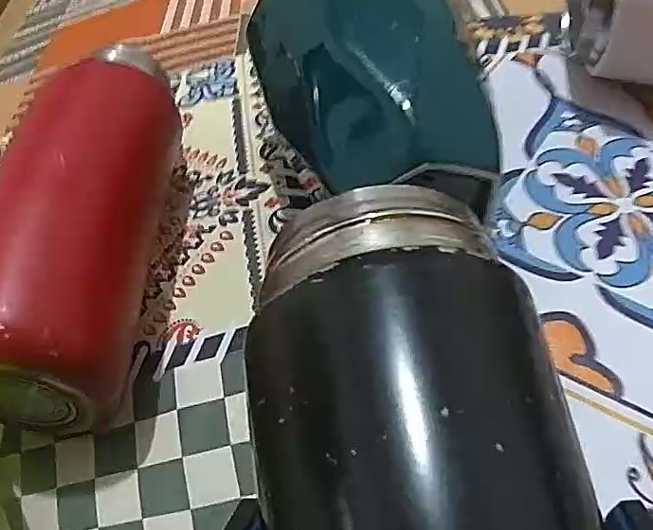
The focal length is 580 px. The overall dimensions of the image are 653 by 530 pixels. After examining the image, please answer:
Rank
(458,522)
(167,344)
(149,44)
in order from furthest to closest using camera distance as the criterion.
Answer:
1. (149,44)
2. (167,344)
3. (458,522)

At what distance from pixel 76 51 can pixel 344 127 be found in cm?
67.0

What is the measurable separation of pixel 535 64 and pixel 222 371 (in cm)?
17.9

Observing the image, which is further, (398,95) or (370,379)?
(398,95)

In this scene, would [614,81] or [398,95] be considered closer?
[398,95]

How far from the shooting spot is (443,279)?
10.1cm

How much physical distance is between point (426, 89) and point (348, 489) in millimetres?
101

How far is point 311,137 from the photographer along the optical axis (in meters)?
0.15

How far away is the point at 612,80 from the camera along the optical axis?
0.22m

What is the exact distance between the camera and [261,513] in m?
0.11

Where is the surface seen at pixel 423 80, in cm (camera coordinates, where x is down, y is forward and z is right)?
(-4.8, 14.4, 2.3)

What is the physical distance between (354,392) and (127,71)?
142 millimetres

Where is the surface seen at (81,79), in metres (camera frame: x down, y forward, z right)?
(-0.063, 0.174, -0.082)

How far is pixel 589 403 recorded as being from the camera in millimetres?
141

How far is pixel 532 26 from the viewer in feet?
0.82

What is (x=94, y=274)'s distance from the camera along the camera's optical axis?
14.4 cm

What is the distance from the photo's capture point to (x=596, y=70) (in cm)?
20.3

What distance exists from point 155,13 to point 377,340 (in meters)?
0.72

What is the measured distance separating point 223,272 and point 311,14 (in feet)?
0.28

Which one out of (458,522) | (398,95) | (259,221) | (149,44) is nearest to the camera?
(458,522)

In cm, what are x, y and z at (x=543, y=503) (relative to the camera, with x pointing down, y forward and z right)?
(3.7, 8.1, 3.3)

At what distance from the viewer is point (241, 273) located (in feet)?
0.61

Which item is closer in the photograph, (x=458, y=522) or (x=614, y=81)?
(x=458, y=522)
